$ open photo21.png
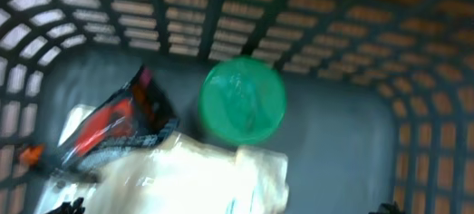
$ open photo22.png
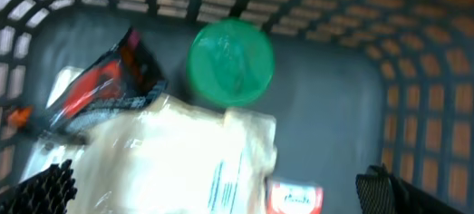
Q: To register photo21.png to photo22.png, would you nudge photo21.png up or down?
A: Up.
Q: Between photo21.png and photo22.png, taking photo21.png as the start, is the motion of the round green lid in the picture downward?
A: No.
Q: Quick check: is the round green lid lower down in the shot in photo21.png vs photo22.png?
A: Yes.
